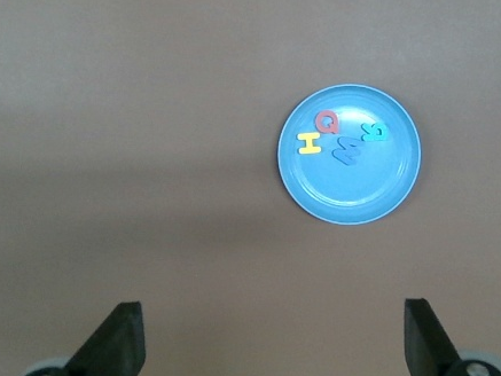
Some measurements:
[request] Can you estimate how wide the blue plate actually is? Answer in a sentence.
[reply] The blue plate is approximately 7.7 inches in width.
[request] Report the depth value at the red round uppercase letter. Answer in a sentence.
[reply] From where the picture was taken, the red round uppercase letter is about 24.7 inches away.
